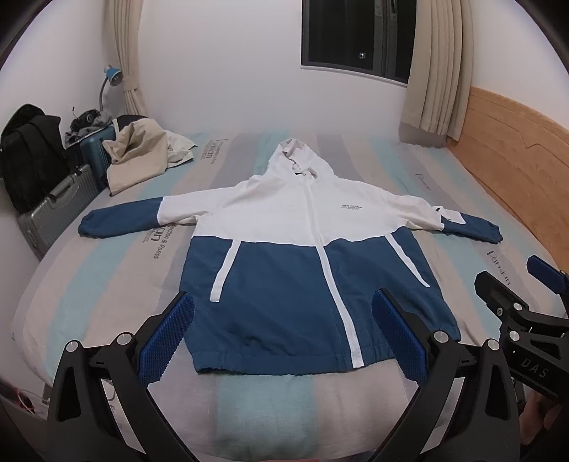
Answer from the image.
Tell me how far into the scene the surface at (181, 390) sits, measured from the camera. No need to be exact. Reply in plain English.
Looks like 24 centimetres.

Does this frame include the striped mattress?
Yes.

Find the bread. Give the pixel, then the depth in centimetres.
I can't spot any bread.

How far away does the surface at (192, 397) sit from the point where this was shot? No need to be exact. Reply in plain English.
23 centimetres from the camera.

